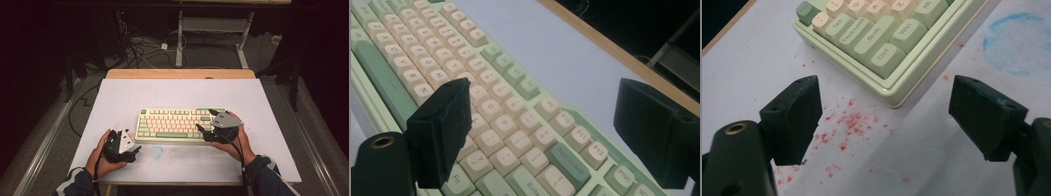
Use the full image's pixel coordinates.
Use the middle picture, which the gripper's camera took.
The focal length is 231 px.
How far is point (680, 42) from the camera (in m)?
1.396
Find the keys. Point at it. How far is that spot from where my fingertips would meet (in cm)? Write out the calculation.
Where the fingertips would meet: at (543, 100), depth: about 11.2 cm
Keys: at (513, 135), depth: about 18.4 cm
Forward = object depth - fingertip depth = 18.4 - 11.2 = 7.2 cm
Right of the fingertips: about -1.8 cm
Down from the fingertips: about 3.2 cm
Distance = sqrt(forward^2 + right^2 + down^2) = sqrt(7.2^2 + (-1.8)^2 + 3.2^2) = 8.1 cm
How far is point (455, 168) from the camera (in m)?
0.154
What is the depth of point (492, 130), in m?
0.182
